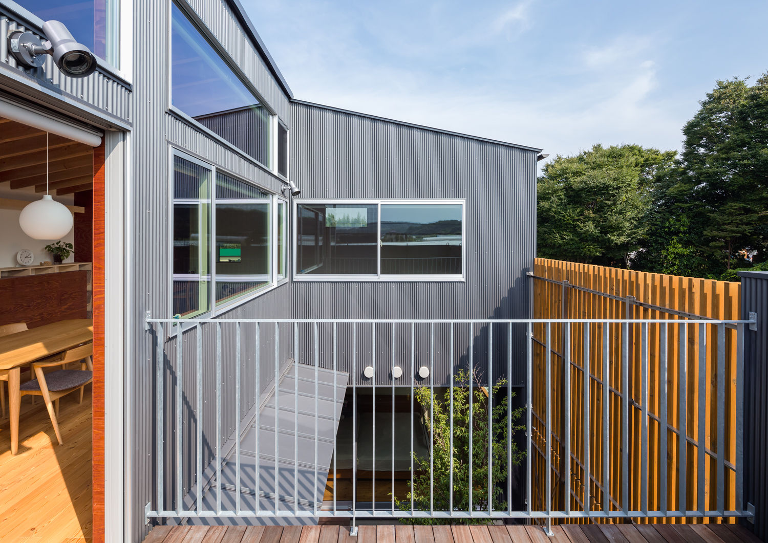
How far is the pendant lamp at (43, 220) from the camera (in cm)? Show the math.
Endpoints: (19, 217), (73, 217)
Real size ~ 28.8 cm
Apparent size = 73 - 19 = 54 px
Focal length ~ 410 px
Distance = focal length * real size / apparent size = 410 * 28.8 / 54 = 218.7 cm
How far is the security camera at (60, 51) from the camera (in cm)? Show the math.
Endpoints: (7, 38), (96, 59)
Real size ~ 30.6 cm
Apparent size = sqrt((96 - 7)**2 + (59 - 38)**2) = 91 px
Distance = focal length * real size / apparent size = 410 * 30.6 / 91 = 137.9 cm
